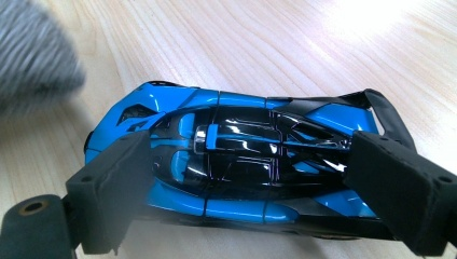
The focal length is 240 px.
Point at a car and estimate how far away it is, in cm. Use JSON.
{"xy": [249, 152], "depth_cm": 9.4}
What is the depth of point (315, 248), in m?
0.111
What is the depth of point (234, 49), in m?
0.171
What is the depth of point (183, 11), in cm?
18.8
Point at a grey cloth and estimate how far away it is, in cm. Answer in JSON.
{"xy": [42, 72], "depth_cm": 11.2}
